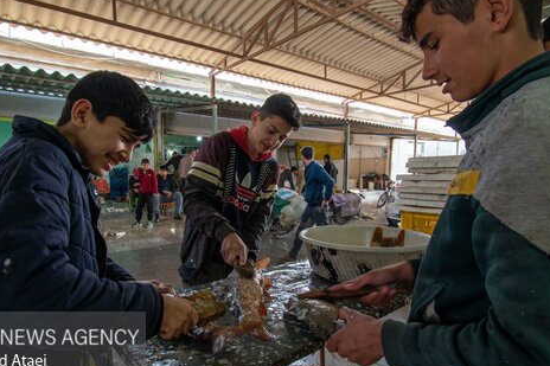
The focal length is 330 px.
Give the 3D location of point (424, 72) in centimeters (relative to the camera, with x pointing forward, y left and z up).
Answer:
(100, -42, 31)

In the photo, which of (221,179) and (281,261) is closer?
(221,179)

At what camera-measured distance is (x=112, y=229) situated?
8.06 meters

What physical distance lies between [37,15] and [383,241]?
6.98 metres

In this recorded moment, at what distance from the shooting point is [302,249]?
273 inches

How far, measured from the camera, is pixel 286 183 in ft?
33.2

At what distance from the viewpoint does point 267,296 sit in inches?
65.6

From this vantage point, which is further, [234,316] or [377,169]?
[377,169]

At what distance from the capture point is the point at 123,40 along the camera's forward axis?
23.1 ft

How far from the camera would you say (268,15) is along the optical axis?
6.83 m

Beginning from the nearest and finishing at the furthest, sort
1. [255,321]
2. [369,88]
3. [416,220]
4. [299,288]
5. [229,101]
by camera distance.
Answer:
[255,321] < [299,288] < [416,220] < [229,101] < [369,88]

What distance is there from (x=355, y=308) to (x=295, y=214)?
653cm

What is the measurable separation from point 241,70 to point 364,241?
26.4ft

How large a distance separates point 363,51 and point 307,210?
17.1 feet

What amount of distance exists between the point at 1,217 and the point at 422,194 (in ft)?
12.7

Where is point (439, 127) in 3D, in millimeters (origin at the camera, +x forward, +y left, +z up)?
(23410, -10905, 3658)

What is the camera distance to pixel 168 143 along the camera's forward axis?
14211mm

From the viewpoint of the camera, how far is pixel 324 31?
820cm

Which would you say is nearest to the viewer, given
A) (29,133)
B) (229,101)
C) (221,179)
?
(29,133)

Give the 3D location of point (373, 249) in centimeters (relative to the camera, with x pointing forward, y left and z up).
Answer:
(168, -49, -34)

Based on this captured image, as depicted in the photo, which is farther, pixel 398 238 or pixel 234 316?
pixel 398 238

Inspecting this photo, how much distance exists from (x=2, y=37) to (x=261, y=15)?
22.4 ft

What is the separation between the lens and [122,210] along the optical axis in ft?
35.9
